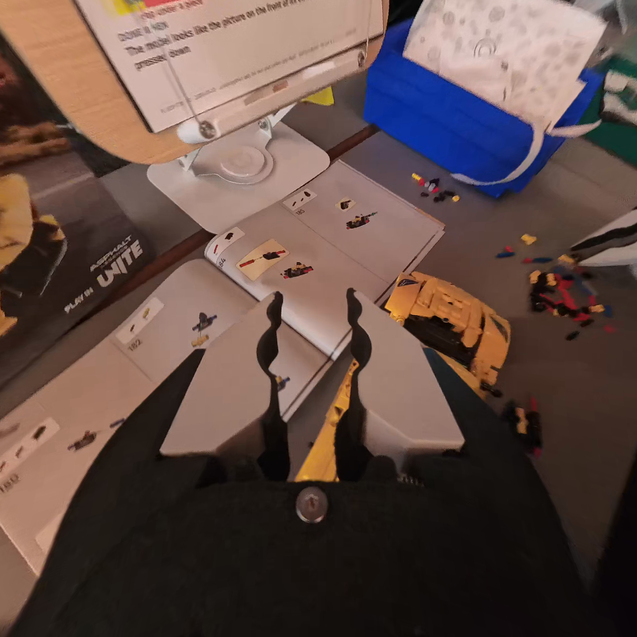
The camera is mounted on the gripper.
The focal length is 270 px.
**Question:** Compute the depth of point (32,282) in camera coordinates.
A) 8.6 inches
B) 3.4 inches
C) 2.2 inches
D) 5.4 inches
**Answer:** A)

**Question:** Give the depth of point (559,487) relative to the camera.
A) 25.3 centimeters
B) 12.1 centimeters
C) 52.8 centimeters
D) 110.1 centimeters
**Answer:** A)

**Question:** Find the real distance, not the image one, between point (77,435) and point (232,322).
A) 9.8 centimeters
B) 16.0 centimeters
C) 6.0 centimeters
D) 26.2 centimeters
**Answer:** B)

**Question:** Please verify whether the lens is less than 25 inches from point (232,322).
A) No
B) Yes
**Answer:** B)

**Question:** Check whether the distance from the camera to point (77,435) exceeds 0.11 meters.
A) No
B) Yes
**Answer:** B)

